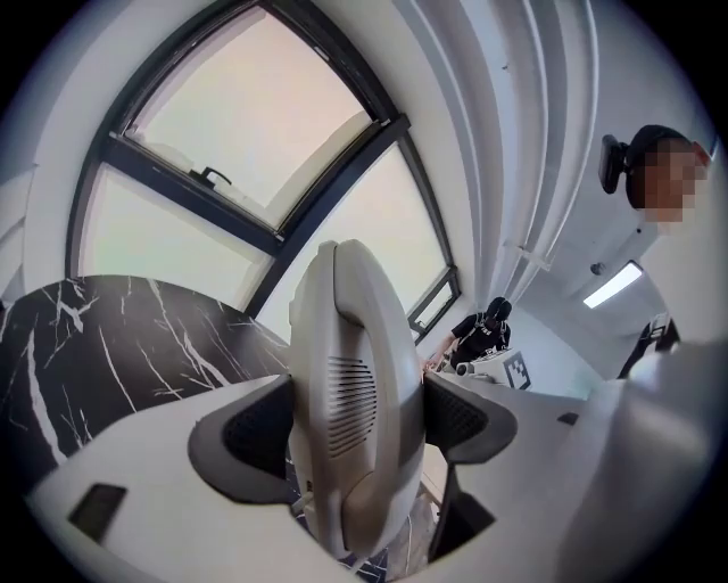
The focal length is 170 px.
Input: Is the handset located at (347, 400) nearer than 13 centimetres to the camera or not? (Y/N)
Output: Y
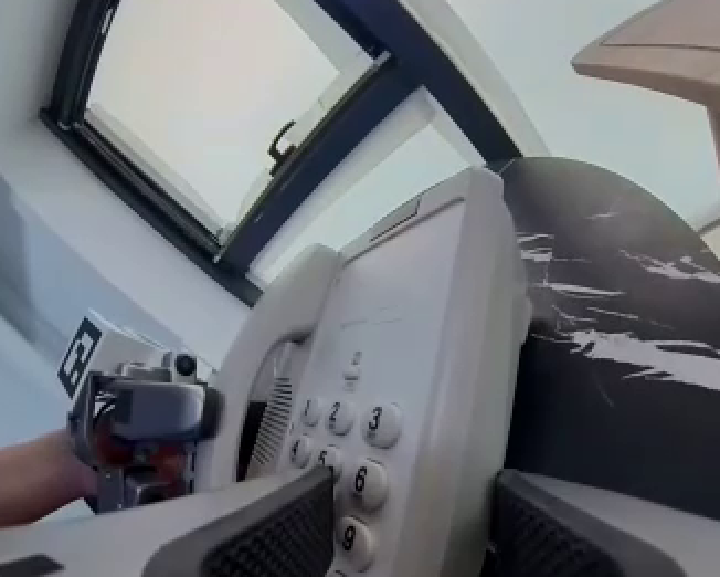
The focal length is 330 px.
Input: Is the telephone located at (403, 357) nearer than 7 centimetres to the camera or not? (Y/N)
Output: N
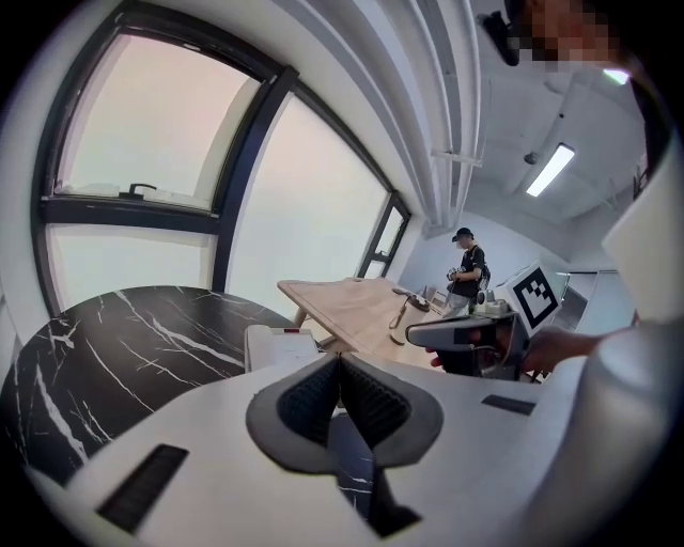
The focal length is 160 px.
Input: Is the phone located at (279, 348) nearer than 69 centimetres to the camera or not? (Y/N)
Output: Y
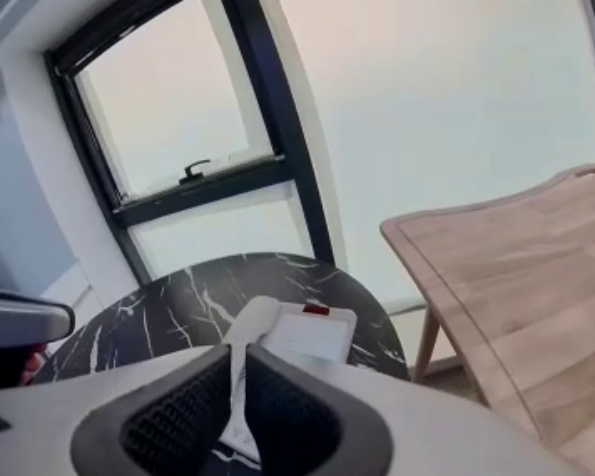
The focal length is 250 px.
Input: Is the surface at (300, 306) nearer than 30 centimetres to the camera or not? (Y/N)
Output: N
